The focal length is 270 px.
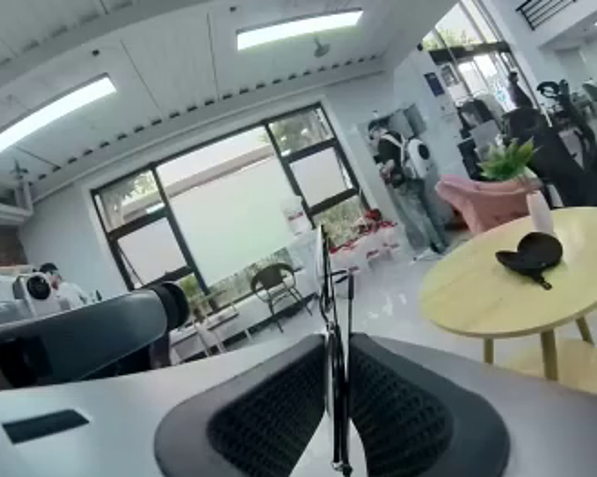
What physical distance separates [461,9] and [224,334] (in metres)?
7.75

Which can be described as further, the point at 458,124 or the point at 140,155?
the point at 458,124

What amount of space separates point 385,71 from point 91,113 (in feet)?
13.35

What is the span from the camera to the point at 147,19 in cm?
142.3

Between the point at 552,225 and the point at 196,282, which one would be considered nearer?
the point at 552,225

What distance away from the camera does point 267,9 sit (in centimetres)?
196.2

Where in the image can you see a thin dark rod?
[336,340]

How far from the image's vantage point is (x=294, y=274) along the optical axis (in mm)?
3434

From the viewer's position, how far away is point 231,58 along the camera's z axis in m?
2.50

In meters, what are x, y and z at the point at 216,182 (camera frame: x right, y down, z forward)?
(-1.113, -0.740, 3.637)

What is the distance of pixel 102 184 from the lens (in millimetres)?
3276

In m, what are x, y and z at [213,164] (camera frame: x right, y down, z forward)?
(-1.178, -0.990, 3.628)

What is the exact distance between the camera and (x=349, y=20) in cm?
200.8

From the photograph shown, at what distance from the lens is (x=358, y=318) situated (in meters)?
2.44

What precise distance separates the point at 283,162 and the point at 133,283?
2.61m

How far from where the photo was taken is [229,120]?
3474 mm

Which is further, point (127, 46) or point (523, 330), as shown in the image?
point (127, 46)

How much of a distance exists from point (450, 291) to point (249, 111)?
3.59m
